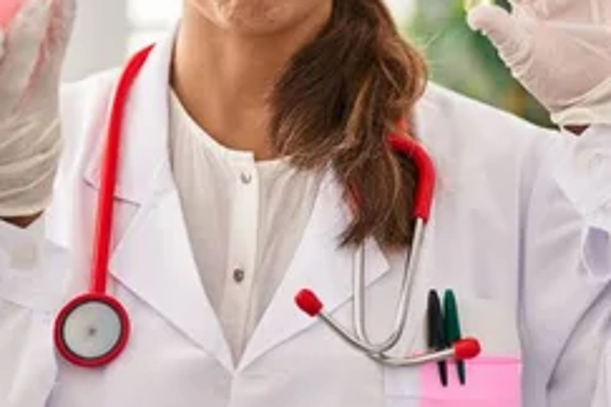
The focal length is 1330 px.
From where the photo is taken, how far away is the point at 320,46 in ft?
4.17

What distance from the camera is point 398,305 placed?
1.18m

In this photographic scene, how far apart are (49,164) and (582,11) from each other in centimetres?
45

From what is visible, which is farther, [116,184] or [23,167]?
[116,184]

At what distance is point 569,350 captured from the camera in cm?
120

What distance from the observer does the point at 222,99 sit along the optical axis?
4.20 feet

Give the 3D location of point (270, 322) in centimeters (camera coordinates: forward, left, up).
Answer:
(116, 3, -10)

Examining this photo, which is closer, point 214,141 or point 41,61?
point 41,61

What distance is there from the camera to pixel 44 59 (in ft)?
3.34

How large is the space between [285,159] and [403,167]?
0.36 ft

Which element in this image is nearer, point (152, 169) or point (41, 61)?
point (41, 61)

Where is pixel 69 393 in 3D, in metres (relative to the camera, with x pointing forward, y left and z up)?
(1.14, 0.20, -0.16)

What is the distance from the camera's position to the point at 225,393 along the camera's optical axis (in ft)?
3.75

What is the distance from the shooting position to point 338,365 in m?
1.15

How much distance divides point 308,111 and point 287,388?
26cm

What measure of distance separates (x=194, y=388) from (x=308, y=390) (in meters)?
0.10

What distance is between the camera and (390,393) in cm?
116

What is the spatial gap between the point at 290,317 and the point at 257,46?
0.88ft

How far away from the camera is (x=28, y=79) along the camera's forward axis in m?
1.00

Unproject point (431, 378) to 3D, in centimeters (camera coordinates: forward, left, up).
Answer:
(115, -11, -15)

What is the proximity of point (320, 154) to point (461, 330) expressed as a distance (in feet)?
0.66
